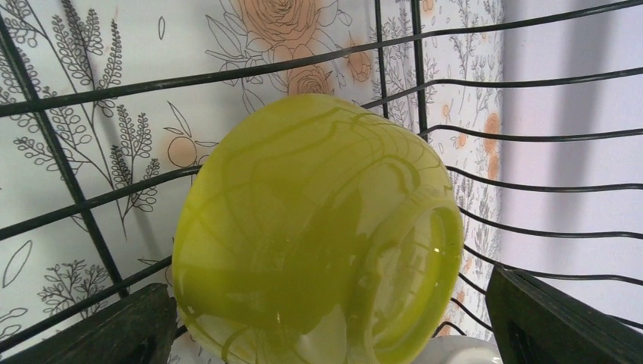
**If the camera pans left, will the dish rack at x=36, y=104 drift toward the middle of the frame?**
Yes.

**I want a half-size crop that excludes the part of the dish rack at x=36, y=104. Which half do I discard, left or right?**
Left.

